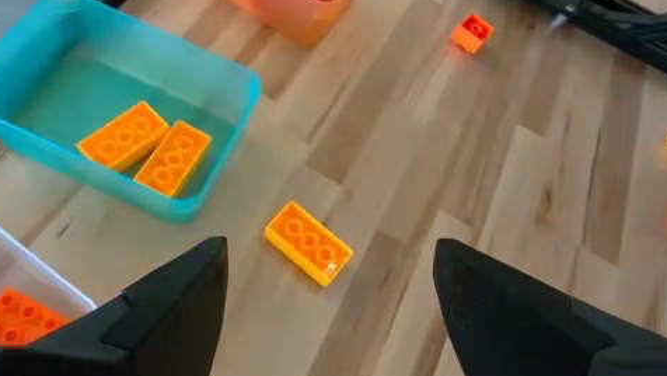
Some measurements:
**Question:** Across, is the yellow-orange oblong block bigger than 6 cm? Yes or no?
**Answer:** No

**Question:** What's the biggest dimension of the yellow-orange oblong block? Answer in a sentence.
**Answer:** I'd guess 6.8 cm.

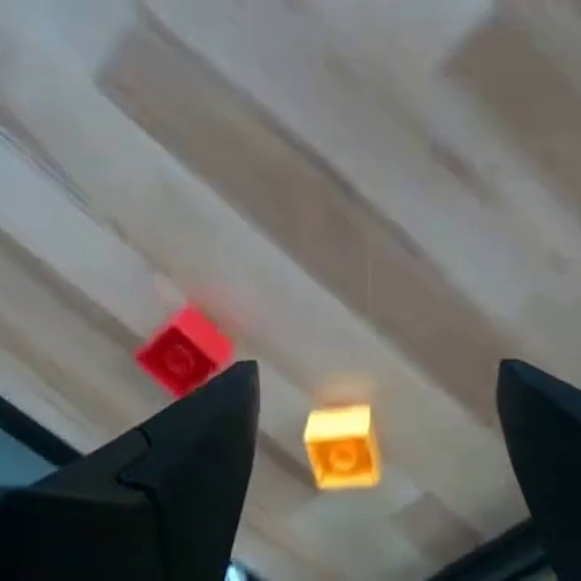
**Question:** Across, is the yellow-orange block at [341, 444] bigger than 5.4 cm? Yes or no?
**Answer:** No

